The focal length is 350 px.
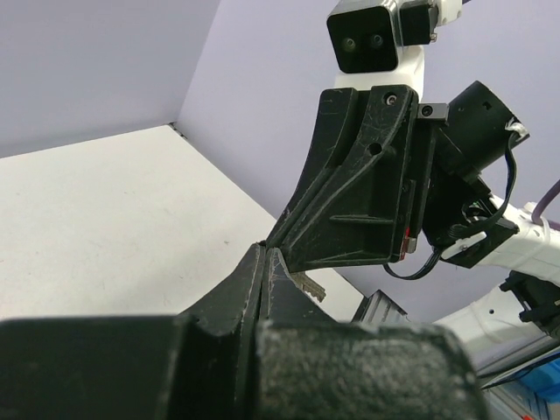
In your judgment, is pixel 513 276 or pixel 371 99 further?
pixel 513 276

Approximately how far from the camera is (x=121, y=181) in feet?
2.396

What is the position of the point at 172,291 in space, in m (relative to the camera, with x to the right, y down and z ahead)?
(-0.186, 0.137, 0.605)

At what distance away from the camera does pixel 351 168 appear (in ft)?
0.579

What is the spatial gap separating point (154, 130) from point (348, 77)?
2.611 ft

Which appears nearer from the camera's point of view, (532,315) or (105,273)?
(532,315)

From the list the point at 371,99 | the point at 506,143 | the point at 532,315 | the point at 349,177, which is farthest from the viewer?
the point at 532,315

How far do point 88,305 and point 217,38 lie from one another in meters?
0.685

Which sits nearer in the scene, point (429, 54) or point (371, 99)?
point (371, 99)

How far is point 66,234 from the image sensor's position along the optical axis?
581mm

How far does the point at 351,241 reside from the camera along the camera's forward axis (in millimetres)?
188

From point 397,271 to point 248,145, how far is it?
49.8cm

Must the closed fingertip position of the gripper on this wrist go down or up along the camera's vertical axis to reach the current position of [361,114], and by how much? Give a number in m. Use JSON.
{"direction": "up", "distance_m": 0.076}

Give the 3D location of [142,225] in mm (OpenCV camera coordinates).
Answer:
(-267, 22, 674)

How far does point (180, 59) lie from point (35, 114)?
1.169ft

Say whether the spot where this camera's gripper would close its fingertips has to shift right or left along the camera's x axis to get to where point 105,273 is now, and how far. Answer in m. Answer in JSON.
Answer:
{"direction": "left", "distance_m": 0.282}

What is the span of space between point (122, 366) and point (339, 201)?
0.496 feet

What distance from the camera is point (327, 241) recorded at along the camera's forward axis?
170mm

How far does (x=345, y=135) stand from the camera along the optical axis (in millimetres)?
198

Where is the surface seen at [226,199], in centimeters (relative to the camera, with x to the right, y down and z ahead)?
(-12.9, -3.5, 85.5)

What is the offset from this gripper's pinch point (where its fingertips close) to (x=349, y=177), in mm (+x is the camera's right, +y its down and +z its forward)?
(41, -36, 24)

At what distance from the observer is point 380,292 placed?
0.882 m

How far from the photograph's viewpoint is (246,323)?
72 mm

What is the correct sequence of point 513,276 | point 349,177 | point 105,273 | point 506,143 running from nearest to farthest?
point 349,177
point 506,143
point 513,276
point 105,273

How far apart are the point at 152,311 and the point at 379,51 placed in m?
0.516

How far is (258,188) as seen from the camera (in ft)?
3.105

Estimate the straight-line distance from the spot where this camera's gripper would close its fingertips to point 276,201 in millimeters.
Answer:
791
